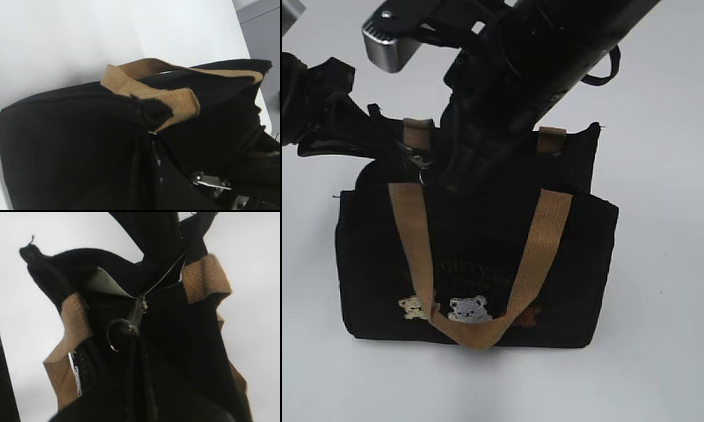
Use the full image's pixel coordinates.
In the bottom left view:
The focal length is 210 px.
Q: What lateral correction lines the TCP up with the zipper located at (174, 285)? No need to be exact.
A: Laterally, the zipper located at (174, 285) lies away from the gripper tips by 1 inch to the right.
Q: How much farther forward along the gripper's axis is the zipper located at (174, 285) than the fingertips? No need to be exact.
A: The along-axis distance from the fingertips to the zipper located at (174, 285) works out to 1 inch.
